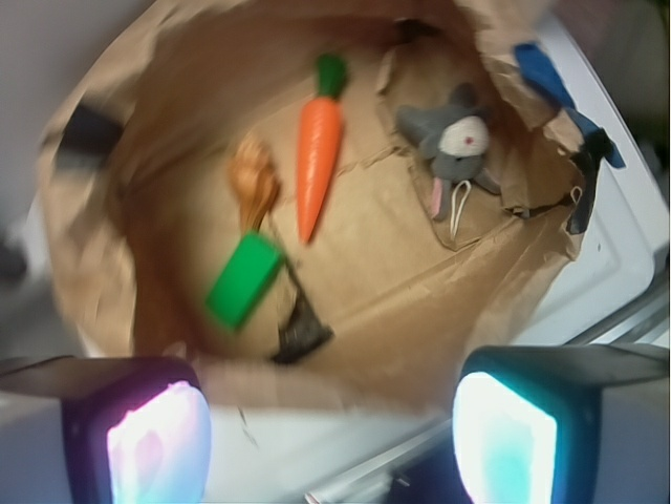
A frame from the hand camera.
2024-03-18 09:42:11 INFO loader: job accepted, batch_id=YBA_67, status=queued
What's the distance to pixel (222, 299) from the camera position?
23.0 cm
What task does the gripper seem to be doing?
Picking items from a paper bag
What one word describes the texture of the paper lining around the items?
Crumpled
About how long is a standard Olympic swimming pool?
50 metres
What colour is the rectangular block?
Bright green
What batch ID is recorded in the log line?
The batch ID recorded is YBA_67.
